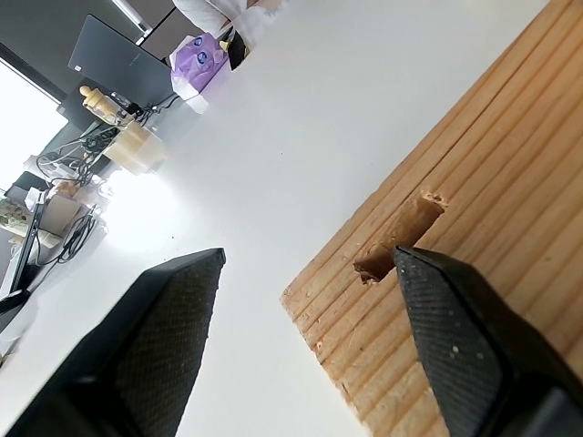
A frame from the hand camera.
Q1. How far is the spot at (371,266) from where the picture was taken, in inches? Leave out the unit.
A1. 4.5

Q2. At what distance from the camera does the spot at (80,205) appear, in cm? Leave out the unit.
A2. 65.1

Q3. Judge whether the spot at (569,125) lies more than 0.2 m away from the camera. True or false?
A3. False

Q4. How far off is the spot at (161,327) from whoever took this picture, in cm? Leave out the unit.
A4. 6.2

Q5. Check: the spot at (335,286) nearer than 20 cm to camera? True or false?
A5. True

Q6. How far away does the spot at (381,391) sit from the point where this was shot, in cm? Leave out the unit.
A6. 8.6

